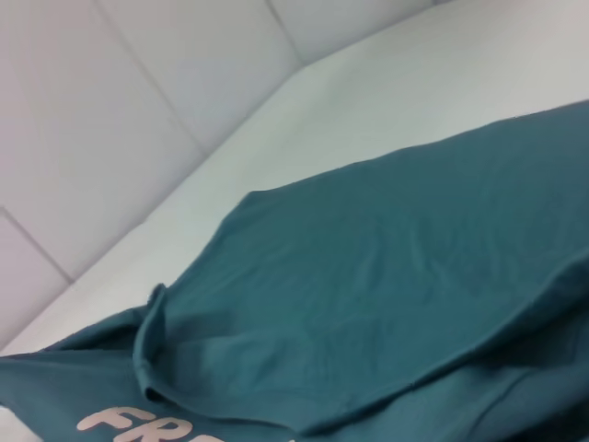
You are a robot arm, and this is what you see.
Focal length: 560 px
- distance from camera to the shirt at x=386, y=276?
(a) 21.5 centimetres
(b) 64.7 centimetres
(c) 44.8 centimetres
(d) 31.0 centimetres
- (c)
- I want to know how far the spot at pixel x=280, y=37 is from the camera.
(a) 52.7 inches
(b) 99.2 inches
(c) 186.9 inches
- (a)
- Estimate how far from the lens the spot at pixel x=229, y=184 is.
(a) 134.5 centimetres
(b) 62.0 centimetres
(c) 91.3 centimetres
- (c)
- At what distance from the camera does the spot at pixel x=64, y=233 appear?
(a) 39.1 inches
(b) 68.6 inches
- (a)
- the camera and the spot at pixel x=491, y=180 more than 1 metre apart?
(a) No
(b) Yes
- (a)
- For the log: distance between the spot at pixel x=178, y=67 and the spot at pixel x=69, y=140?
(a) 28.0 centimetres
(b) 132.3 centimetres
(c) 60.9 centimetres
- (a)
